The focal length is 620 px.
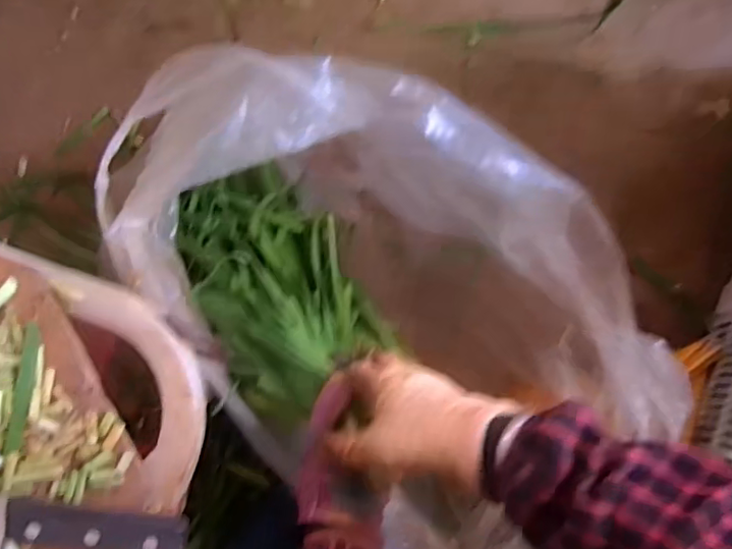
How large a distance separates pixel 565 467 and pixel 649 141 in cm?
51.1

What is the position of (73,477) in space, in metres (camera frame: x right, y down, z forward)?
(-0.169, 0.117, 0.329)

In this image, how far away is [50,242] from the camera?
26.73 inches

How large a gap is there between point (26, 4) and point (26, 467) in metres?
0.660

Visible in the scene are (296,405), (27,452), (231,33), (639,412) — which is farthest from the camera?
(231,33)

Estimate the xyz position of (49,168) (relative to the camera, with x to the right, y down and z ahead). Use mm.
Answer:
(-400, -134, 731)

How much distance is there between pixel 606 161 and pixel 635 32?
0.151 metres

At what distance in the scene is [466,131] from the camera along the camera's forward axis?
1.718 feet

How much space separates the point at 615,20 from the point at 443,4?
0.637 feet

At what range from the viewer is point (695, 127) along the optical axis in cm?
76.3

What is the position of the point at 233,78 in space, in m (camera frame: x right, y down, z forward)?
(-0.115, -0.165, 0.521)

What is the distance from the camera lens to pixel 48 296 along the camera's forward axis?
1.134ft

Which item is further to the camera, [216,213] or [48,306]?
[216,213]

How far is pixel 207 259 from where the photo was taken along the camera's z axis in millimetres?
579

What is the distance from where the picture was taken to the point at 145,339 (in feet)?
1.155

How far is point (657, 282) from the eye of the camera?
2.532ft

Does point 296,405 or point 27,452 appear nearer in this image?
point 27,452

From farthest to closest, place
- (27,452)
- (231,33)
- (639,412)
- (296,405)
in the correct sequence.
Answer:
(231,33) → (639,412) → (296,405) → (27,452)

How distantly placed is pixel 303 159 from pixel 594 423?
44.4cm

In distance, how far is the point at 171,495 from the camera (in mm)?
348

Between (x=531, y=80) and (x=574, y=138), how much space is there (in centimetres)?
8.1

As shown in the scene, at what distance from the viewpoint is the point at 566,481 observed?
36.5cm

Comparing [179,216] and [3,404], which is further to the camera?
[179,216]
